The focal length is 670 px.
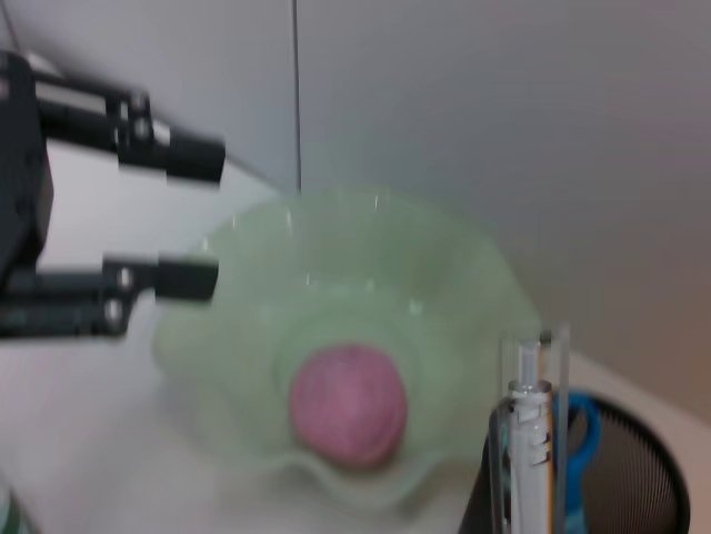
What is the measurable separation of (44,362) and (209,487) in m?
0.138

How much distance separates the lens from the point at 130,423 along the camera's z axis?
391 mm

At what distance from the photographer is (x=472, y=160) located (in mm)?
398

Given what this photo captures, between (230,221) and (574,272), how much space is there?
0.217 metres

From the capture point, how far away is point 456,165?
0.408 metres

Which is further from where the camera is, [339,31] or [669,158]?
[339,31]

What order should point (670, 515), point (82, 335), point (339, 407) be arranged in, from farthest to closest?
point (339, 407) > point (670, 515) > point (82, 335)

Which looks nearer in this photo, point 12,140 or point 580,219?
point 12,140

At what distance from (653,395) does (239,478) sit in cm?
25.7

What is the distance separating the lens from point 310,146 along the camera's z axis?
0.484 metres

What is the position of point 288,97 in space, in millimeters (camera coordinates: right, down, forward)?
(-52, -119, 470)

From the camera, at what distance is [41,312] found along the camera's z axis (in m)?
0.193

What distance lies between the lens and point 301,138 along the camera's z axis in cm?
48.6

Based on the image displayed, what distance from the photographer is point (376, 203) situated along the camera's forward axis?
451 mm

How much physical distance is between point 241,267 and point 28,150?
0.805 ft

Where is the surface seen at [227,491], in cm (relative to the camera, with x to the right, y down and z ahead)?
(-7.3, 12.0, 36.5)

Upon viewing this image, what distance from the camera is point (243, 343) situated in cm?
42.9

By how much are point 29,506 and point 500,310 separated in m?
0.277

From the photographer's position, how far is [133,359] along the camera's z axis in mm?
422

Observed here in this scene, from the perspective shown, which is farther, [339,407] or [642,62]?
[339,407]

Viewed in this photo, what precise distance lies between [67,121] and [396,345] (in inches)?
10.06

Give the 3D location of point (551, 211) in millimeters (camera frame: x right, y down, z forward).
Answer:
(107, -32, 384)

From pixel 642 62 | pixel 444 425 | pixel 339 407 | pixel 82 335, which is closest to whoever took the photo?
pixel 82 335
